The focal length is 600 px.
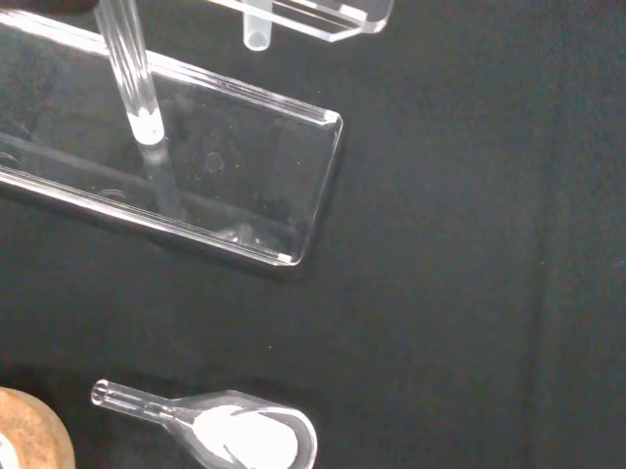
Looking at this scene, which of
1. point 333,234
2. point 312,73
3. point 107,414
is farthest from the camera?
point 312,73

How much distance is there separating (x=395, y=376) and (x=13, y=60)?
10.49 inches

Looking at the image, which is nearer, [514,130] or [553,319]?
[553,319]

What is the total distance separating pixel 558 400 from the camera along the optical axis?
0.311 metres

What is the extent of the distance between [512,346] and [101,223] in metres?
0.223

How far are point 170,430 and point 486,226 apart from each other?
198 millimetres

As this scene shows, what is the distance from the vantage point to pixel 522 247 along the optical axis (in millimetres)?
336

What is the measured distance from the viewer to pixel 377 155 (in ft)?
1.122

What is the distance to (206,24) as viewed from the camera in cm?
35.4

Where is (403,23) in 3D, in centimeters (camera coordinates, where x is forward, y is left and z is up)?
(37.4, -5.4, 13.2)

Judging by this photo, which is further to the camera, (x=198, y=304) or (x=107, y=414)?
(x=198, y=304)

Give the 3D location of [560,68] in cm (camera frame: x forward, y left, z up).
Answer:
(37.9, -15.4, 10.5)

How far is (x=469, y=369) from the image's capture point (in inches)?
12.19

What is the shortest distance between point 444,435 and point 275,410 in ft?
0.284

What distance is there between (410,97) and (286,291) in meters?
0.142

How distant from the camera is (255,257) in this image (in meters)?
0.313

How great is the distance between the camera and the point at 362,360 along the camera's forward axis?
0.304 meters

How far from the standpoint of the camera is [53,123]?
0.320m

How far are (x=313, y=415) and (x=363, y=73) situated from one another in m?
0.199

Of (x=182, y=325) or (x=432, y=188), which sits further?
(x=432, y=188)

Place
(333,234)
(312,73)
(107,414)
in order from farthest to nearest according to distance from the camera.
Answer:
(312,73), (333,234), (107,414)

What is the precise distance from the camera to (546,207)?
0.346 m

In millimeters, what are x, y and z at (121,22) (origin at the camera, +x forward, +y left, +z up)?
(231, 74, 82)
